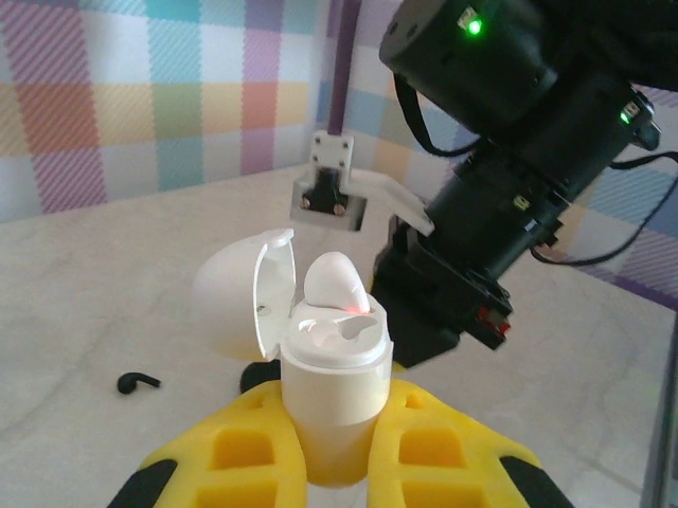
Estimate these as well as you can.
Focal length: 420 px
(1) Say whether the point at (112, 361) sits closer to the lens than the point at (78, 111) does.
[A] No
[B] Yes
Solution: [B] Yes
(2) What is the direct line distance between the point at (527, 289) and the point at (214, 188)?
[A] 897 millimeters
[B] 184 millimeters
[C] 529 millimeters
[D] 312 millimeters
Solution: [C] 529 millimeters
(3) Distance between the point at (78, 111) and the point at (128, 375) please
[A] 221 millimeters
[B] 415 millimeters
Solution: [B] 415 millimeters
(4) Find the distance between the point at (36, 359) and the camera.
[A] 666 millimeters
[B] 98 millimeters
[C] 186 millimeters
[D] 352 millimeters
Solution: [D] 352 millimeters
